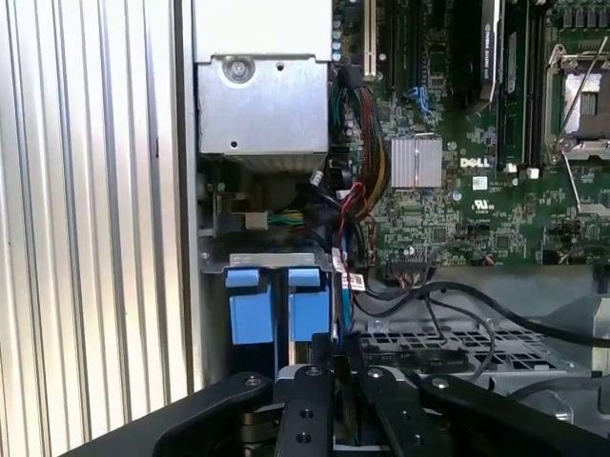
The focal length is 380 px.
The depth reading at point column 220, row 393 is 9.7 cm.
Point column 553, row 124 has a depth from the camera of 33.0 cm.
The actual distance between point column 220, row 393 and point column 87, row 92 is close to 34.0 cm.
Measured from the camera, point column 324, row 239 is 28.4 cm away.
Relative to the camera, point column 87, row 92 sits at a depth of 33.6 cm.
